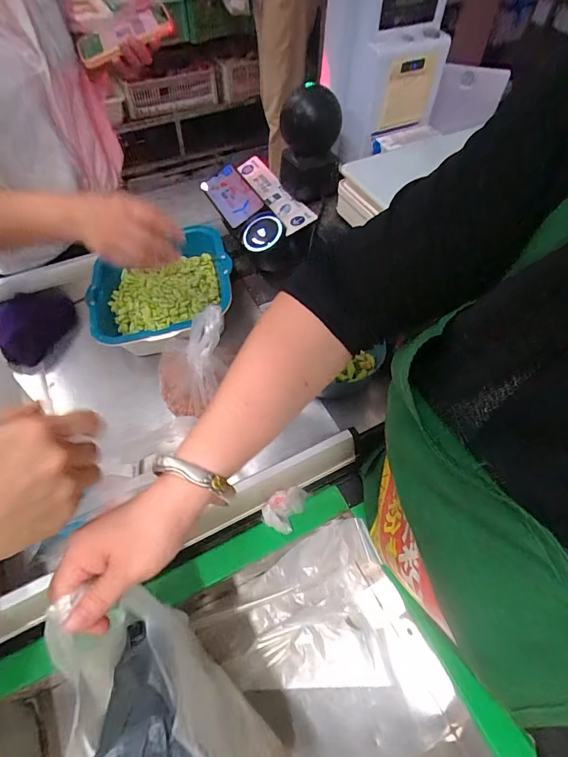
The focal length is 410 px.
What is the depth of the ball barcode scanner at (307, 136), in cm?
64.2
